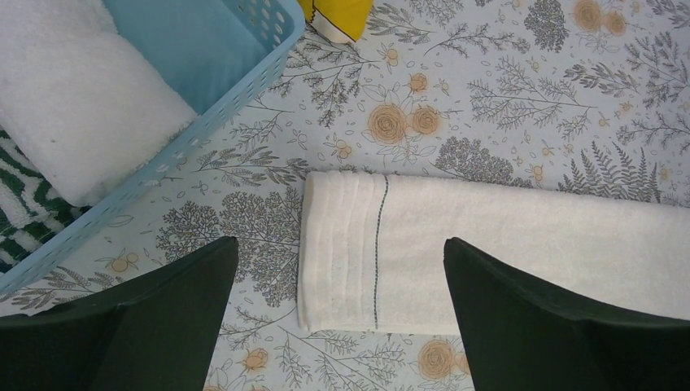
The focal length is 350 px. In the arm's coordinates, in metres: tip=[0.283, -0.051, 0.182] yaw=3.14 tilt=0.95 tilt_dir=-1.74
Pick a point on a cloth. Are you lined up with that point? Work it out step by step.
Cloth: pixel (37, 213)
Going straight down, the gripper lands at: (300, 231)
Offset right in the picture ~ -0.177 m
Offset up in the picture ~ 0.015 m
Picture right, in the arm's axes = (cos(yaw), sin(yaw)) = (cos(3.14), sin(3.14)) = (-1.000, 0.002)
Picture up, in the arm's axes = (-sin(yaw), cos(yaw)) = (-0.002, -1.000)
Move = offset right * picture right + offset up * picture up = -0.177 * (-1.000, 0.002) + 0.015 * (-0.002, -1.000) = (0.177, -0.015) m
Goal = tip + move = (0.283, -0.051) + (0.177, -0.015) = (0.460, -0.066) m
Length of the move = sqrt(0.177**2 + (-0.015)**2) = 0.178 m
Lined up (within 0.02 m)? 0.178 >= 0.02, so no
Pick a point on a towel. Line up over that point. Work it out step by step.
Towel: pixel (94, 113)
Going straight down, the gripper lands at: (300, 231)
Offset right in the picture ~ -0.131 m
Offset up in the picture ~ 0.073 m
Picture right, in the arm's axes = (cos(yaw), sin(yaw)) = (cos(3.14), sin(3.14)) = (-1.000, 0.002)
Picture up, in the arm's axes = (-sin(yaw), cos(yaw)) = (-0.002, -1.000)
Move = offset right * picture right + offset up * picture up = -0.131 * (-1.000, 0.002) + 0.073 * (-0.002, -1.000) = (0.131, -0.073) m
Goal = tip + move = (0.283, -0.051) + (0.131, -0.073) = (0.414, -0.124) m
Length of the move = sqrt(0.131**2 + (-0.073)**2) = 0.150 m
Already lined up (within 0.02 m)? 0.150 >= 0.02, so no
